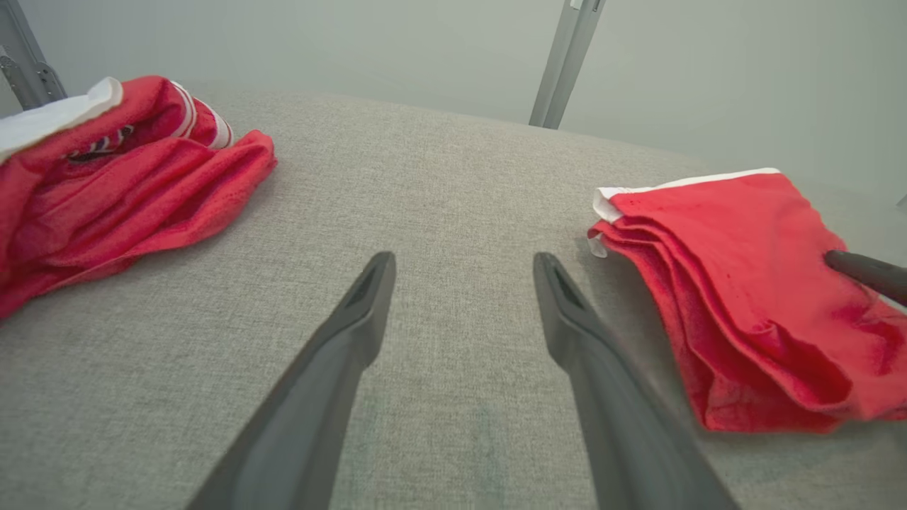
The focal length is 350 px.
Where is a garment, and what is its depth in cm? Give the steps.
Position in the image: (127, 186)
Endpoints: (85, 98), (145, 254)
Span in pixels = √((145 - 85)² + (254 - 98)²) = 167 px
Physical span ≈ 7.7 cm
Distance from the camera = focal length · physical span / span in pixels = 350 · 7.7 / 167 = 16.1 cm
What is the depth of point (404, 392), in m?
0.148
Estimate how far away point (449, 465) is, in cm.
13.3
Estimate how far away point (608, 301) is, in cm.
19.9
